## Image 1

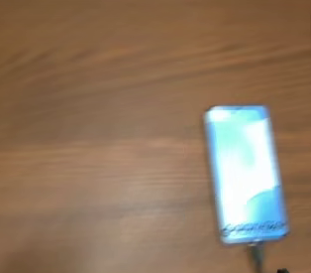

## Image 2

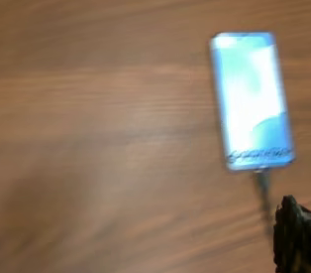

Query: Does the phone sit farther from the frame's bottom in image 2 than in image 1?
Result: yes
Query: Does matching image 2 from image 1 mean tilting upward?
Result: no
